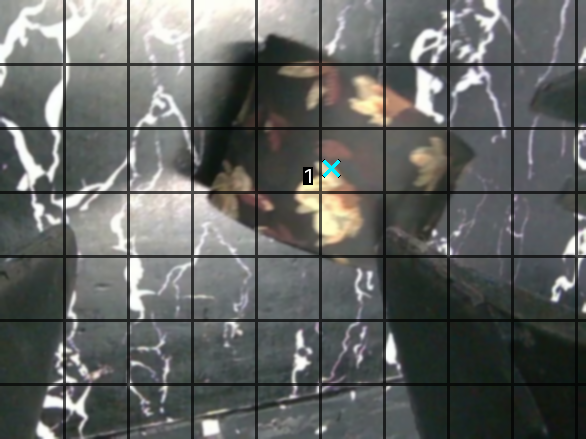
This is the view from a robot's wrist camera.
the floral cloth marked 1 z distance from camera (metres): 0.194
